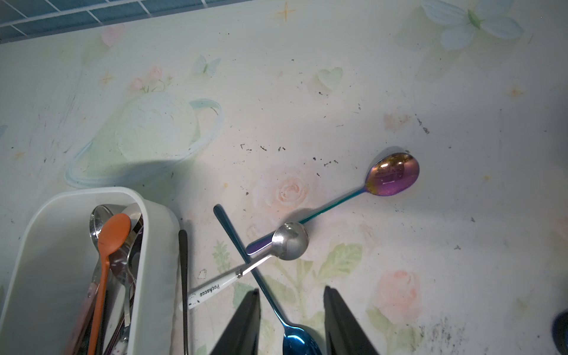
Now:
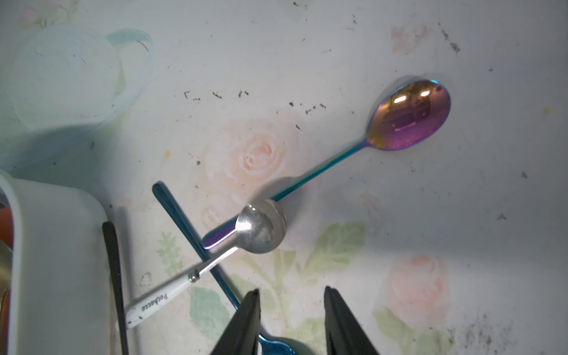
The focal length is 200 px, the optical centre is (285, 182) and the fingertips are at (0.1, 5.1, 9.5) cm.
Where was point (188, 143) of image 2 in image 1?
[241, 179]
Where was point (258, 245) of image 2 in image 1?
[287, 254]
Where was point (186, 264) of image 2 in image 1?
[232, 265]
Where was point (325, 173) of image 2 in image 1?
[336, 207]
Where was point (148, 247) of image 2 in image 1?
[206, 250]
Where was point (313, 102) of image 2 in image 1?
[329, 159]
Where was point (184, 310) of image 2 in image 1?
[229, 299]
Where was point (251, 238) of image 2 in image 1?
[282, 249]
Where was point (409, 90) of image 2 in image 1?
[391, 159]
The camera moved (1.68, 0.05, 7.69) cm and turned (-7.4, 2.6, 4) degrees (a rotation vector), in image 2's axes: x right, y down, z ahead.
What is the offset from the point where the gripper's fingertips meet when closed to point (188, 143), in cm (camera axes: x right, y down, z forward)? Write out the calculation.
Match in image 1: (241, 179)
Lens distortion: small
Corrected for the turn = (241, 179) rotated by (7.4, -2.6, -4) degrees = (230, 156)
Disparity in x = 230 − 188 = 42 px
Pixels from centre = 230 − 285 = -55 px
Depth = (focal length × move right − pixels from centre × move ahead) / disparity = (200 × 1.68 − (-55) × 7.69) / 42 = (336 − (-422.95)) / 42 = 758.95 / 42 = 18.1 cm
Right of the camera ≈ -8.8 cm
Down from the camera ≈ -3.3 cm
From the fingertips = (right, down, depth) − fingertips = (-8.8, -3.3, 18.1) − (0.1, 5.1, 9.5) = (-8.9, -8.4, 8.6) cm
Between the fingers? no
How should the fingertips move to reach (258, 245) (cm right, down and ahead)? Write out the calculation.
Match in image 1: (287, 254)
Lens distortion: small
Corrected for the turn = (287, 254) rotated by (7.4, -2.6, -4) degrees = (282, 226)
Disparity in x = 282 − 258 = 24 px
Pixels from centre = 282 − 285 = -3 px
Depth = (focal length × move right − pixels from centre × move ahead) / disparity = (200 × 1.68 − (-3) × 7.69) / 24 = (336 − (-23.07)) / 24 = 359.07 / 24 = 15.0 cm
Right of the camera ≈ -2.1 cm
Down from the camera ≈ 4.4 cm
From the fingertips = (right, down, depth) − fingertips = (-2.1, 4.4, 15.0) − (0.1, 5.1, 9.5) = (-2.2, -0.7, 5.5) cm
Between the fingers? no
